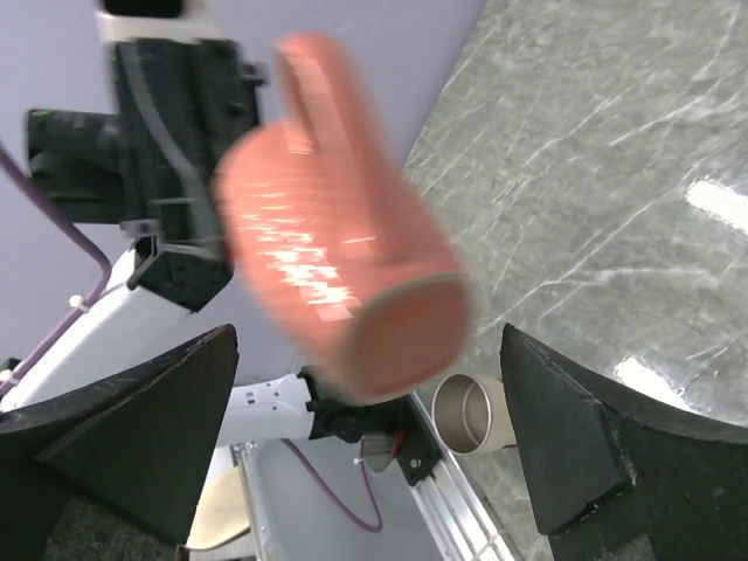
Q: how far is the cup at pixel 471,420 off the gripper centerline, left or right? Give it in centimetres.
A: For the cup at pixel 471,420: 9.7 centimetres right.
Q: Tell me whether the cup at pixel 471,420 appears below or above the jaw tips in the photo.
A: The cup at pixel 471,420 appears below the jaw tips in the photo.
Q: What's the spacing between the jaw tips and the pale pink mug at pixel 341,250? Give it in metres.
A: Roughly 0.030 metres.
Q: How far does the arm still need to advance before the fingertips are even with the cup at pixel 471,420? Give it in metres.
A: Still 0.112 metres.
